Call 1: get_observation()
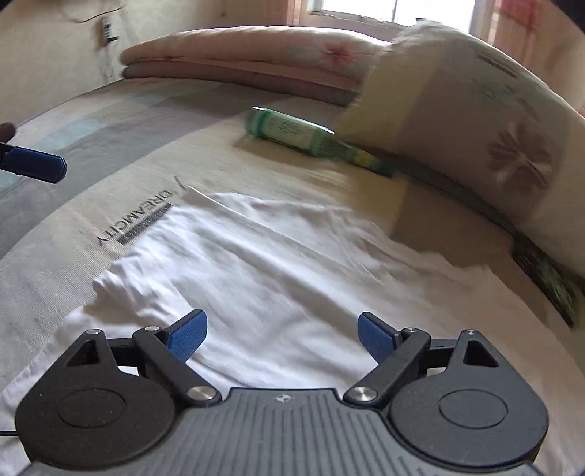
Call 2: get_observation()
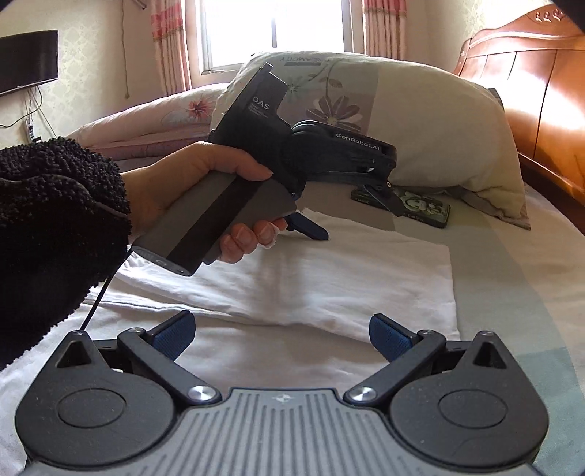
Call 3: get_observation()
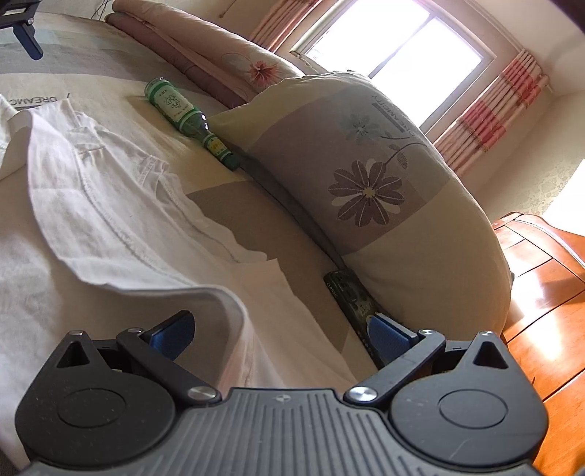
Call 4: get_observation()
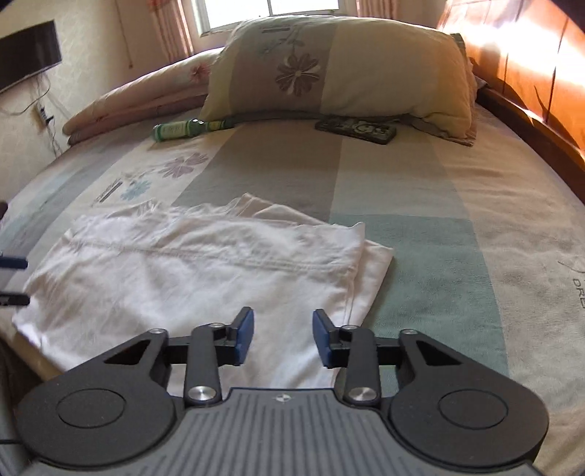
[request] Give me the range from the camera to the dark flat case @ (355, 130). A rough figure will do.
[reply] 0.49 m
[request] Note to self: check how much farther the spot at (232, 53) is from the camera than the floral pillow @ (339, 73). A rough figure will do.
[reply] 0.08 m
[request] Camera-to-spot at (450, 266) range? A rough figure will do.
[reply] 0.23 m
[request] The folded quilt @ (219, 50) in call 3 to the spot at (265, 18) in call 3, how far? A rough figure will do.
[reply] 2.05 m
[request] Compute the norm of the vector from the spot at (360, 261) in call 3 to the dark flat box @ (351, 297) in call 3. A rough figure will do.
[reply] 0.06 m
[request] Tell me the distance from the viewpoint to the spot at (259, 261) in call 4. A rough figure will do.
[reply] 0.28 m
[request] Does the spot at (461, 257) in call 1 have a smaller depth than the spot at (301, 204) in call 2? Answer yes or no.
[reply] yes
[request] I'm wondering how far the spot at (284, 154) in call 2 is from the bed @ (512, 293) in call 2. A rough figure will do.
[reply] 0.28 m
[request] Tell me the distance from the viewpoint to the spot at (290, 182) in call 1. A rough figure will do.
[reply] 0.33 m
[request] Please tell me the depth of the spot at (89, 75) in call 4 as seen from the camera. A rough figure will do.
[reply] 1.54 m
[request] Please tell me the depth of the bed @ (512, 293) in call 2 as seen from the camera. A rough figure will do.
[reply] 0.22 m
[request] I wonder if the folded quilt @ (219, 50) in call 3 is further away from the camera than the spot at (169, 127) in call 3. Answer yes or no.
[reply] yes
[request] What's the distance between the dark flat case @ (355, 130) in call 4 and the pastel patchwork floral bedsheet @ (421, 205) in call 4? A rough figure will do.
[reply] 0.26 m
